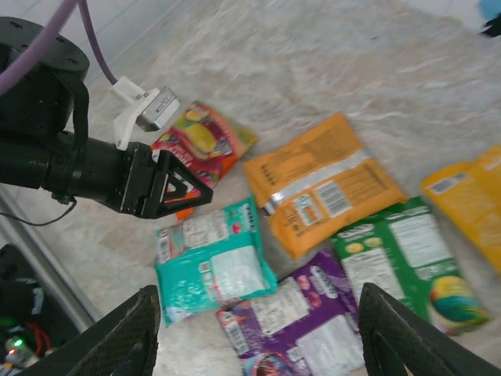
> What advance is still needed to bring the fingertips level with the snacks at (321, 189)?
About 0.288 metres.
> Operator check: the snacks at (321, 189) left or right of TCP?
Right.
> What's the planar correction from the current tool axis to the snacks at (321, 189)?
0.082 metres to the right / 0.102 metres down.
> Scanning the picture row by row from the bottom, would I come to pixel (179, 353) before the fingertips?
Yes.
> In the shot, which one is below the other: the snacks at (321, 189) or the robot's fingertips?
The robot's fingertips.
